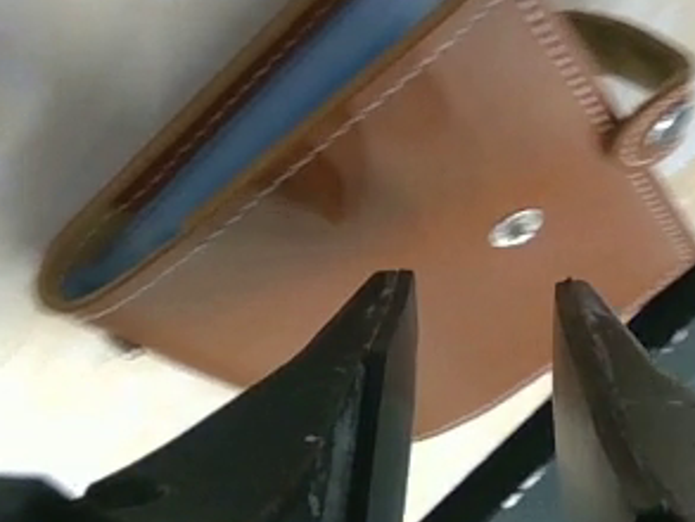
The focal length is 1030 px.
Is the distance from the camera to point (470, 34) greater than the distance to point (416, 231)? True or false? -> false
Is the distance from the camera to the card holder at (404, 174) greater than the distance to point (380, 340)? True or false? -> true
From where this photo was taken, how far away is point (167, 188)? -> 152 millimetres
